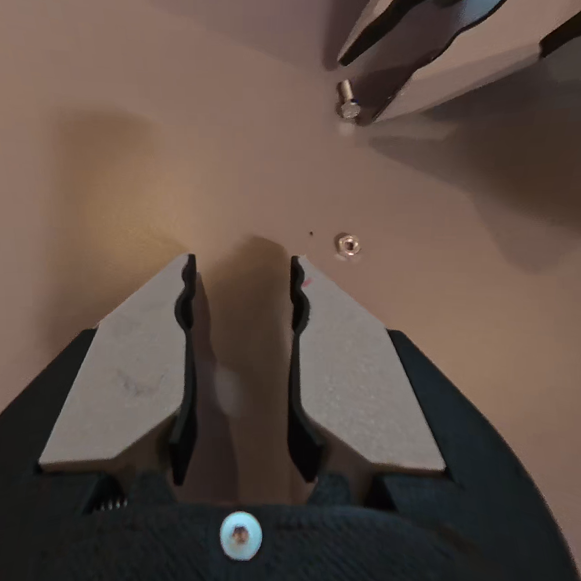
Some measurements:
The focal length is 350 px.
depth of the shiny hex nut at (x=347, y=245)
Reply in plain English.
The shiny hex nut at (x=347, y=245) sits about 17.8 cm away.

depth of the surface at (x=448, y=221)
Reply in plain English.
The surface at (x=448, y=221) sits about 19.3 cm away.

depth of the surface at (x=510, y=478)
Reply in plain English.
The surface at (x=510, y=478) sits about 6.6 cm away.

depth of the surface at (x=399, y=206)
Reply in plain English.
The surface at (x=399, y=206) sits about 18.9 cm away.

depth of the surface at (x=310, y=292)
Reply in plain English.
The surface at (x=310, y=292) sits about 11.0 cm away.

depth of the surface at (x=252, y=317)
Reply in plain English.
The surface at (x=252, y=317) sits about 15.9 cm away.

Tell me how far into the scene the surface at (x=402, y=65) sits, measured from the camera. Reply in plain English.
Roughly 21.1 cm from the viewpoint.

The surface at (x=550, y=504) is how far from the camera? Reply in plain English.
The surface at (x=550, y=504) sits about 17.0 cm away.

